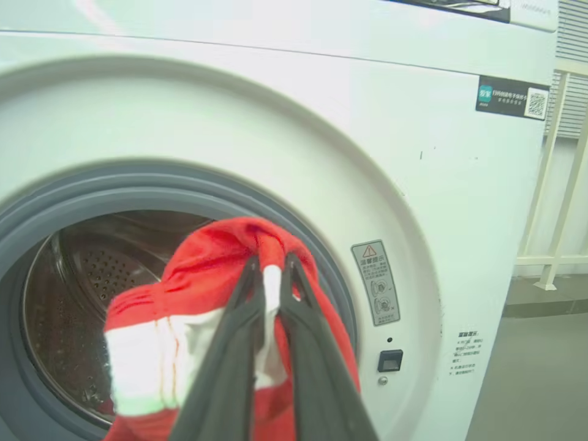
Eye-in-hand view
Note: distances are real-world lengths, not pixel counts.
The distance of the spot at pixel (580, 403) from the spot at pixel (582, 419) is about 6.8 cm.
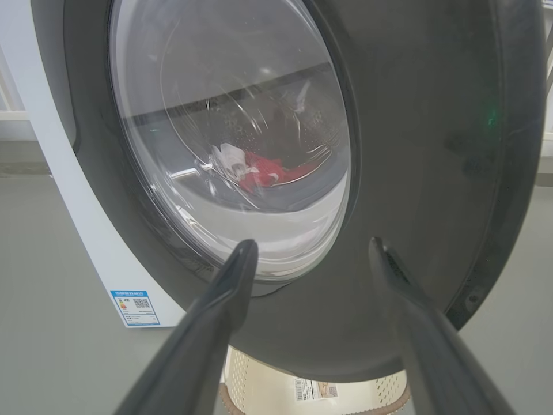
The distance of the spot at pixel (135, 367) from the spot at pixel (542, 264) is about 110.6 cm.
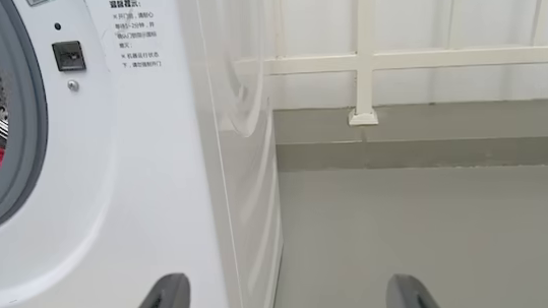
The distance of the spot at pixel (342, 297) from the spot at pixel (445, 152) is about 56.5 cm.
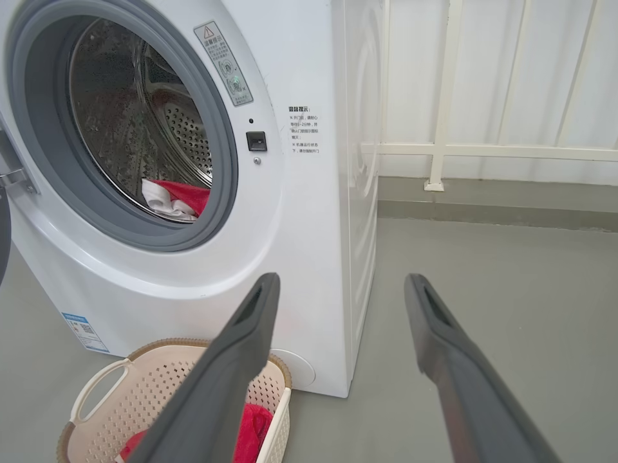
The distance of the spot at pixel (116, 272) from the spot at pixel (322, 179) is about 41.3 cm.
